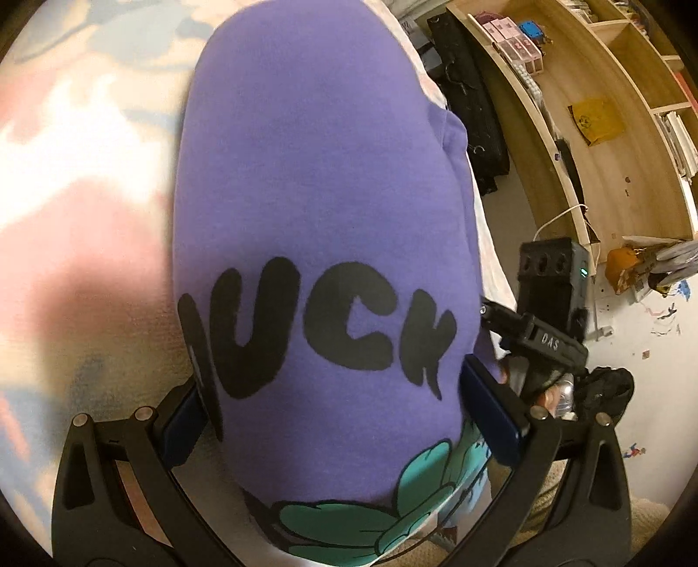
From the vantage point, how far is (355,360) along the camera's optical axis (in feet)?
0.260

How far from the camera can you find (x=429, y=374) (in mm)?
88

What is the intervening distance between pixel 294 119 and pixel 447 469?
155mm

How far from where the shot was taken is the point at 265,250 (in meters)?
0.082

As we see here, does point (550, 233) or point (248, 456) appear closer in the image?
point (248, 456)

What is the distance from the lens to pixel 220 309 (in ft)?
0.263

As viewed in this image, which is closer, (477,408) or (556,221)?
(477,408)

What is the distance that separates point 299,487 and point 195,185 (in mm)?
115

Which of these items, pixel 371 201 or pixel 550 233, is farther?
pixel 550 233

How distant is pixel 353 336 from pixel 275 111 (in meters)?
0.090

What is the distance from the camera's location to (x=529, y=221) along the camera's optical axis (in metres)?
0.986

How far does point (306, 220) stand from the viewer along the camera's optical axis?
0.085 meters

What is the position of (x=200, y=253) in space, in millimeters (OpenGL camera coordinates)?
(-49, 9, -84)

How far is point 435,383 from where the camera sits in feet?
0.290

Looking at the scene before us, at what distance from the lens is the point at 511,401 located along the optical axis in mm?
73

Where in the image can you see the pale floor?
[631,349]

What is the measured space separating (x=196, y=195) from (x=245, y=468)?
10.3 cm

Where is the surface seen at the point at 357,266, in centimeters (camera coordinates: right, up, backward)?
(0.5, 0.4, -8.5)
